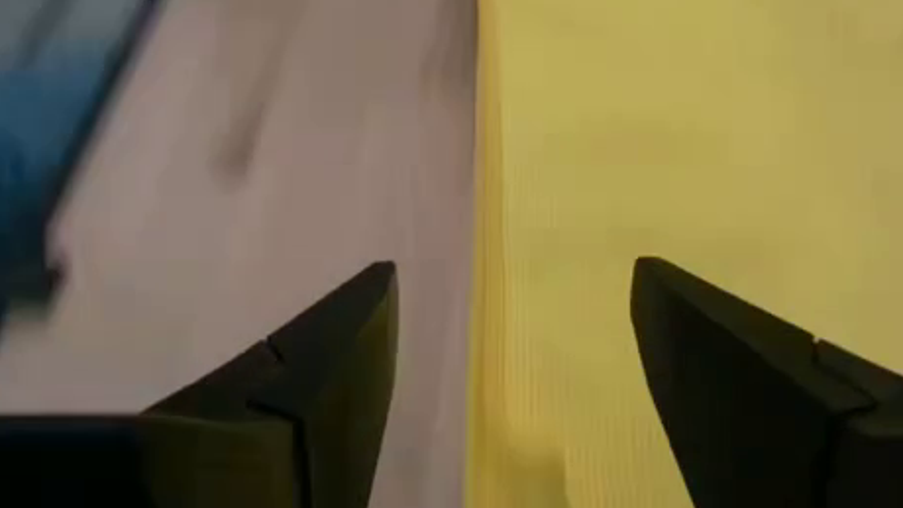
(1) the yellow towel at (752, 124) relative to the jaws, all three axes please
Solution: 81 mm right; 3 mm up; 91 mm forward
